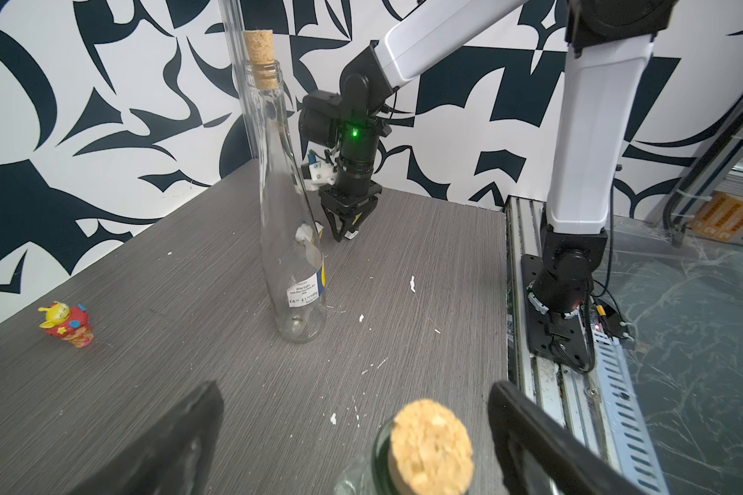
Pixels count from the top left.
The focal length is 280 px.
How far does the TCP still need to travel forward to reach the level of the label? About 8.3 in.
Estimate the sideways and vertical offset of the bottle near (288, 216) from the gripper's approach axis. Left 2.5 in / down 0.9 in.
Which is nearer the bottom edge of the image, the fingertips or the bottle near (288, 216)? The fingertips.
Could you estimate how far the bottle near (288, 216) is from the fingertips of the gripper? About 8.7 in.
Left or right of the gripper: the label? Left.
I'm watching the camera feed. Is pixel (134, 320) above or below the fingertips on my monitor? Above.
